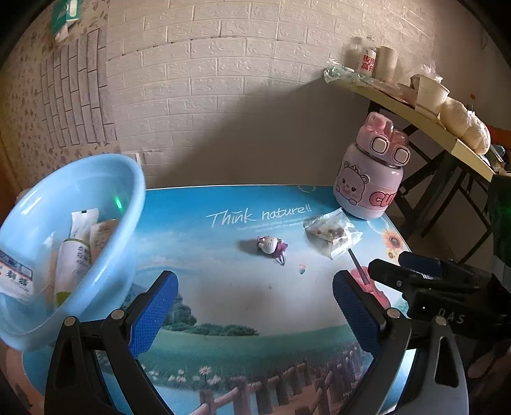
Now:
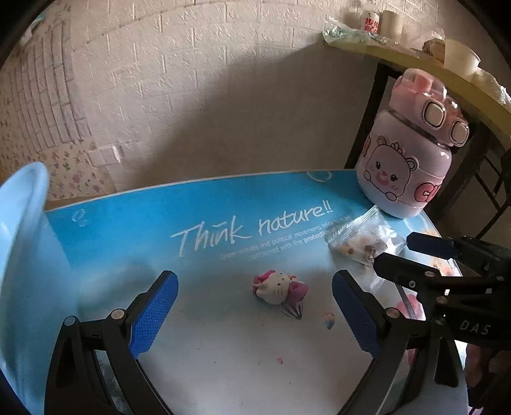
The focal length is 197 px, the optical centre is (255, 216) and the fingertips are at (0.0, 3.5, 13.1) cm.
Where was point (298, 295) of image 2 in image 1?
[282, 249]
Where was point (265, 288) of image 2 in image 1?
[263, 242]
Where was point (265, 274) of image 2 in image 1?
[264, 237]
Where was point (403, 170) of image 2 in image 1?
[359, 184]
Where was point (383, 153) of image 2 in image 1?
[346, 172]
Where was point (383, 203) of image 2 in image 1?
[347, 207]
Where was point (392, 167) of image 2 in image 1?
[352, 181]
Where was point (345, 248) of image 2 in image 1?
[315, 231]
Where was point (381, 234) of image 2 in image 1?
[341, 223]
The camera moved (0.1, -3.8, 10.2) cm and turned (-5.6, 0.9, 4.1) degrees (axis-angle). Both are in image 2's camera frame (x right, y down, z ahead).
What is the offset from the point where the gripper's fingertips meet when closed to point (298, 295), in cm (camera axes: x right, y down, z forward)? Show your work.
In image 1: (282, 249)
Lens distortion: too large to triangulate
Depth ≈ 11.5 cm
Right of the camera ≈ 2.7 cm
Down from the camera ≈ 5.0 cm
From the fingertips = (right, down, depth) − fingertips = (2.7, 5.0, 11.5) − (0.0, 3.5, 13.1) = (2.7, 1.5, -1.6) cm
Between the fingers? maybe
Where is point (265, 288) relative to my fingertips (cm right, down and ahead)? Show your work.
In image 1: (263, 242)
Lens distortion: small
Without the rotation = (263, 242) rotated by (5.6, -0.9, -4.1) degrees = (261, 222)
Shift in y = 222 − 288 = -66 px
Pixels from centre = 222 − 216 = 6 px
Depth = (focal length × move down − pixels from centre × move ahead) ÷ shift = (197 × (-3.8) − 6 × 10.2) ÷ (-66) = (-748.6 − 61.2) ÷ (-66) = -809.8 ÷ (-66) = 12.3 cm
Right of the camera ≈ 0.6 cm
Down from the camera ≈ 4.7 cm
From the fingertips = (right, down, depth) − fingertips = (0.6, 4.7, 12.3) − (0.0, 3.5, 13.1) = (0.6, 1.2, -0.8) cm
Between the fingers? maybe
